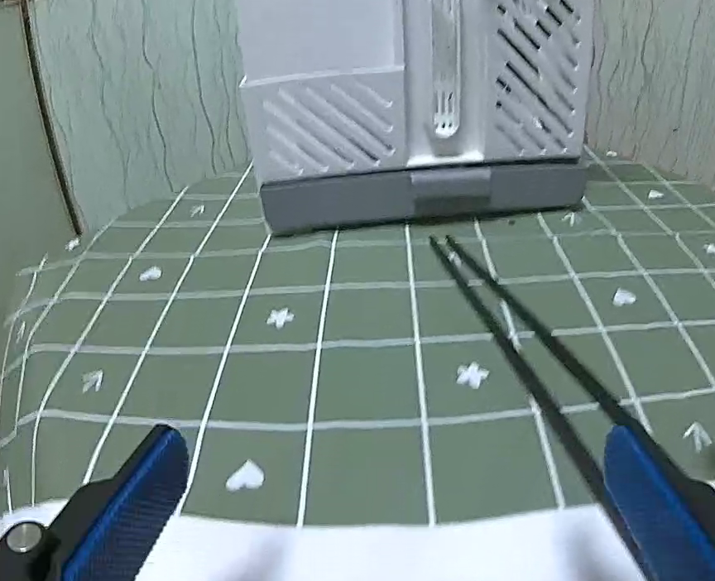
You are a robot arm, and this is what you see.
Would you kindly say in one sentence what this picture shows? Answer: It shows a pair of dark, thin sticks and a white and grey plastic container on a green gridded cloth, with gripper fingers at the lower edges.
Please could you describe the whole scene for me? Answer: A green cloth with white grid lines and small heart, star and arrow shapes covers the surface. A white plastic container with slanted slots and a grey base stands at the back, in front of a pale, streaked wall. Two thin, dark sticks lie on the cloth towards the right, and blue and black gripper fingers show at the lower left and right.
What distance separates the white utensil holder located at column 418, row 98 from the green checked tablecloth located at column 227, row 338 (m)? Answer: 0.192 m
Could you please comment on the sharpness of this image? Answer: The image is somewhat soft and grainy, though the main shapes are still clear.
